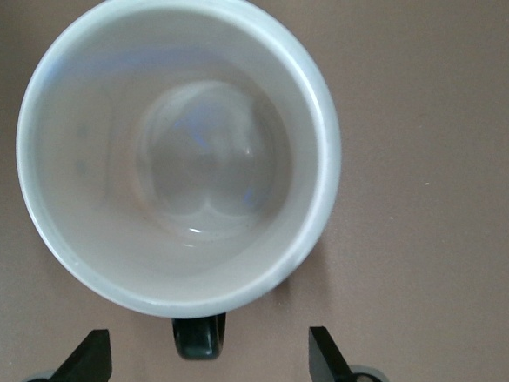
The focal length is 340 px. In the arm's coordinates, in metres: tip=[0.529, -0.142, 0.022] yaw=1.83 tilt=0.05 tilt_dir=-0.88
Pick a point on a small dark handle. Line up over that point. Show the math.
Small dark handle: at (198, 335)
Spot straight below the gripper: (215, 308)
Error right in the image: about 0.000 m
Error up in the image: about 0.019 m, after correcting for the viewing angle (in raw pixels, the point is below the landing spot)
Image right, in the arm's axes = (cos(yaw), sin(yaw)) = (cos(1.83), sin(1.83)) = (-0.256, 0.967)
Image up, in the arm's axes = (-sin(yaw), cos(yaw)) = (-0.967, -0.256)
Move = error right * image right + error up * image up = 0.000 * (-0.256, 0.967) + 0.019 * (-0.967, -0.256) = (-0.018, -0.005) m
New position = tip + move = (0.529, -0.142) + (-0.018, -0.005) = (0.511, -0.147) m
Distance to move = sqrt((-0.018)^2 + (-0.005)^2) = 0.019 m
Lined up before moving (within 0.02 m)? 0.019 < 0.02, so yes
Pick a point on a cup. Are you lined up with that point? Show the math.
Cup: at (179, 147)
Spot straight below the gripper: (215, 308)
Error right in the image: about -0.018 m
Error up in the image: about 0.091 m
Image right, in the arm's axes = (cos(yaw), sin(yaw)) = (cos(1.83), sin(1.83)) = (-0.256, 0.967)
Image up, in the arm's axes = (-sin(yaw), cos(yaw)) = (-0.967, -0.256)
Move = error right * image right + error up * image up = -0.018 * (-0.256, 0.967) + 0.091 * (-0.967, -0.256) = (-0.083, -0.041) m
New position = tip + move = (0.529, -0.142) + (-0.083, -0.041) = (0.446, -0.183) m
Distance to move = sqrt((-0.083)^2 + (-0.041)^2) = 0.093 m
Lined up (within 0.02 m)? 0.093 >= 0.02, so no
